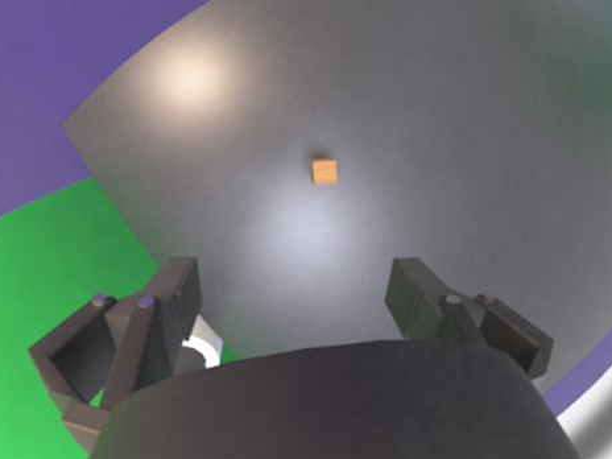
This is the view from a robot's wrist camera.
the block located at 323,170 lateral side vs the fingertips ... Right
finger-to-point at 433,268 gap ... 34.1 centimetres
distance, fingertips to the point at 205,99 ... 26.0 centimetres
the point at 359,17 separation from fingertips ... 31.1 centimetres
